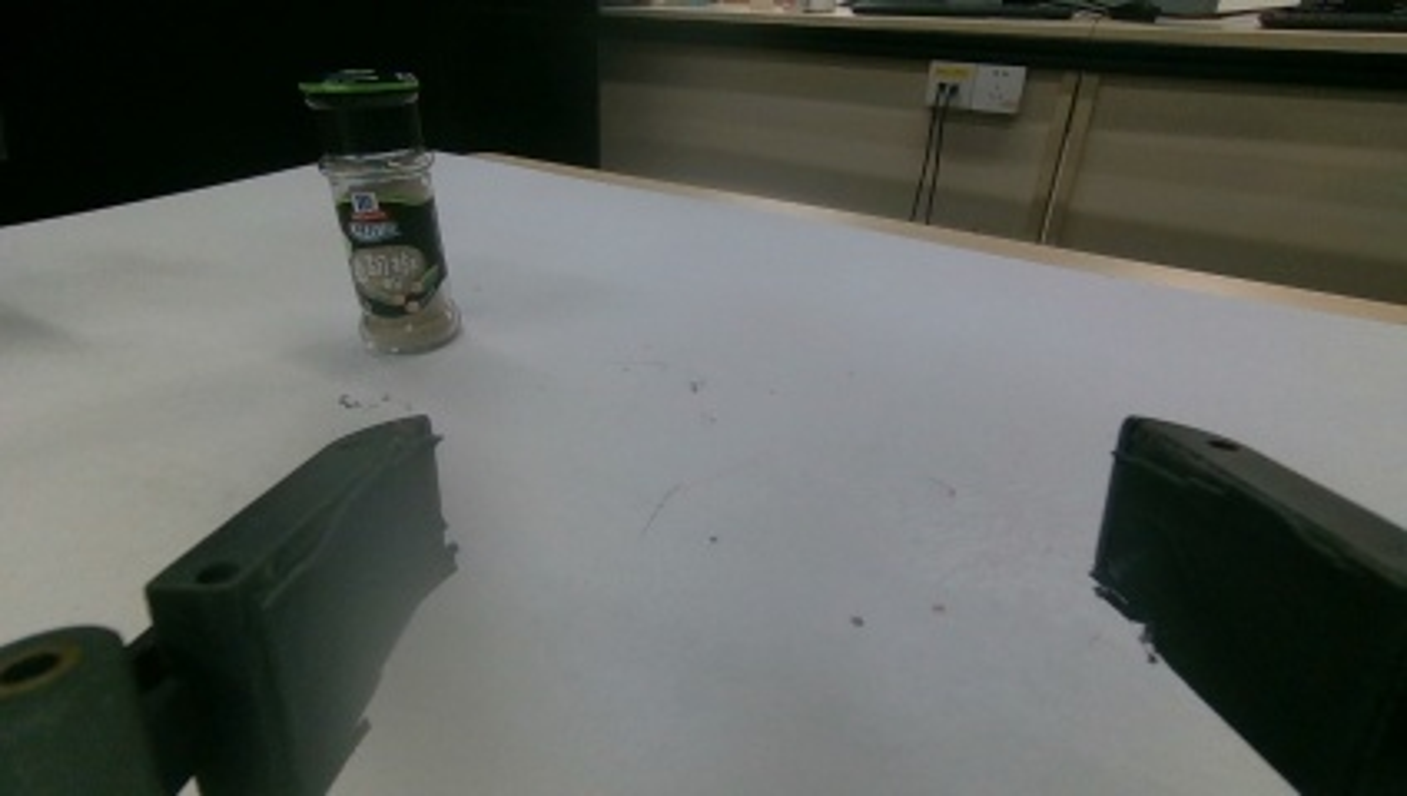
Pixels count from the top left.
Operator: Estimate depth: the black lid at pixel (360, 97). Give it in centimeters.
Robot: 26.1
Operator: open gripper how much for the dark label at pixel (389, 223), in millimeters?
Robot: 34
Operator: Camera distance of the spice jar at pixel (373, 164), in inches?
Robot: 10.7
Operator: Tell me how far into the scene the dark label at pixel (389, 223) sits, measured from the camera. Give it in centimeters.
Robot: 27.9
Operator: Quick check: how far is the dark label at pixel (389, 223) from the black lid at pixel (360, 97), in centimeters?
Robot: 4.6
